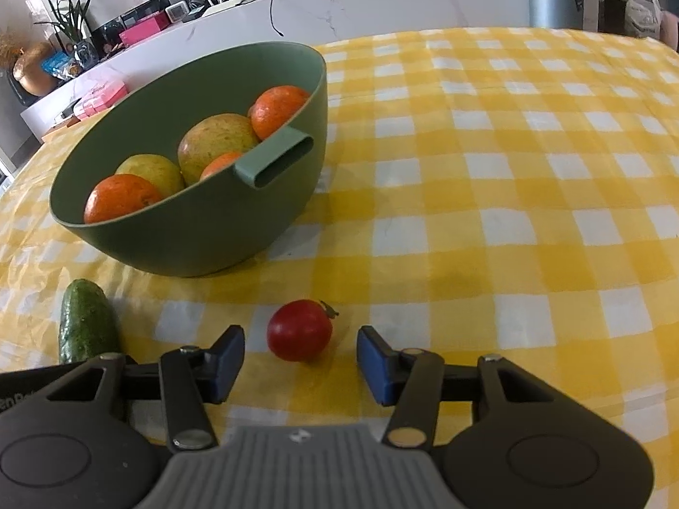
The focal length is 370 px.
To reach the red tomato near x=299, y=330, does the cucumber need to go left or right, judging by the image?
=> right
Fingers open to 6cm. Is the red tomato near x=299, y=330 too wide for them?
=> no
